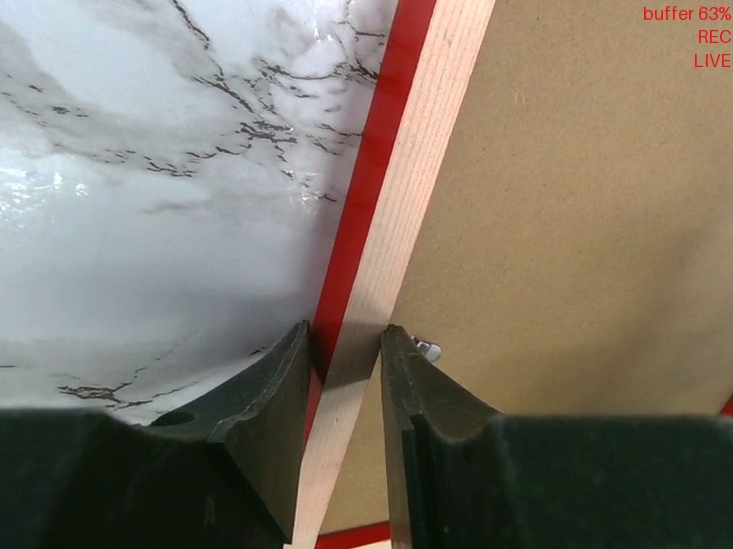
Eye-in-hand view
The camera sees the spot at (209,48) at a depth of 10.4 centimetres.
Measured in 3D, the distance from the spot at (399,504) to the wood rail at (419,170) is 8.4 centimetres.
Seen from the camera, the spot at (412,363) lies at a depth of 10.5 centimetres.
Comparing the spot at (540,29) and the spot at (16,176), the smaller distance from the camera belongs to the spot at (16,176).
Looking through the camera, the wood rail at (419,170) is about 12.4 centimetres away.
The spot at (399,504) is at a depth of 7.8 centimetres.
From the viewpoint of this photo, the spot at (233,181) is 12.0 centimetres away.
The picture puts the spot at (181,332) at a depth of 13.4 centimetres.
